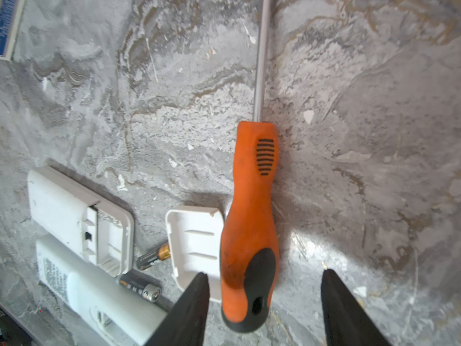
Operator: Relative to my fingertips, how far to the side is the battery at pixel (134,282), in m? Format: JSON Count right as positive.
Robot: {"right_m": -0.10}
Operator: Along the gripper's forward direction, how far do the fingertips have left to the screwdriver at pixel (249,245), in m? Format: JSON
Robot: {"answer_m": 0.01}
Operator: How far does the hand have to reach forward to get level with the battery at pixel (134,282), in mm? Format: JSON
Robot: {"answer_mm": 56}
